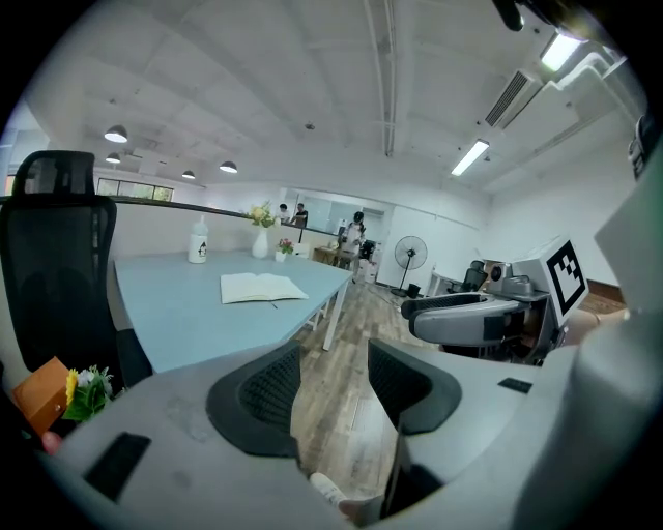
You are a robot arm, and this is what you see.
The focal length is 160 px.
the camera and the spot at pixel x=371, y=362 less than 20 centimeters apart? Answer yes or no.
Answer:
yes
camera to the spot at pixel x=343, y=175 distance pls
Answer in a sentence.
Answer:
The z-distance from the camera to the spot at pixel x=343, y=175 is 384 centimeters.
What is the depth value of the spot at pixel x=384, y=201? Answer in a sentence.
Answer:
The distance between the lens and the spot at pixel x=384, y=201 is 367 centimeters.
